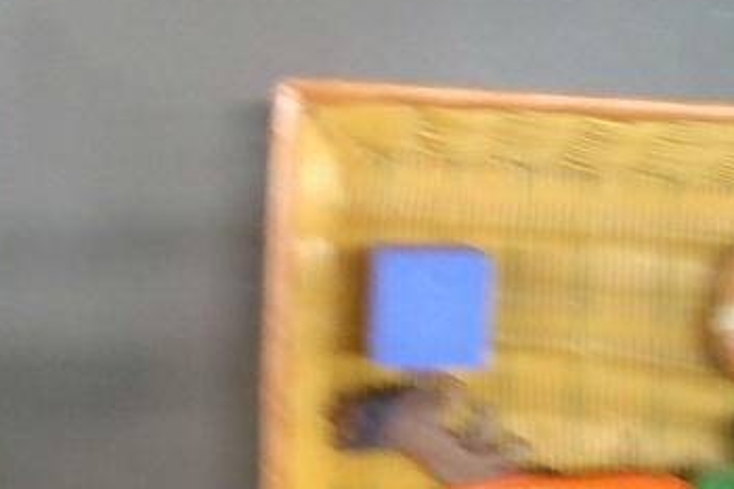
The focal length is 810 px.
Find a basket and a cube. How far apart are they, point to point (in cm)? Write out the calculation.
Basket: at (607, 206), depth: about 48.3 cm
Cube: at (430, 290), depth: about 43.2 cm
Gap across the image: about 12.3 cm
Depth gap = 48.3 - 43.2 = 5.1 cm
Total distance = sqrt(gap across the image^2 + depth gap^2) = sqrt(12.3^2 + 5.1^2) = 13.3 cm
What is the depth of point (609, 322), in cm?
48.8
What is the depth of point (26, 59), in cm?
50.3
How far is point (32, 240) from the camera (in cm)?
51.0
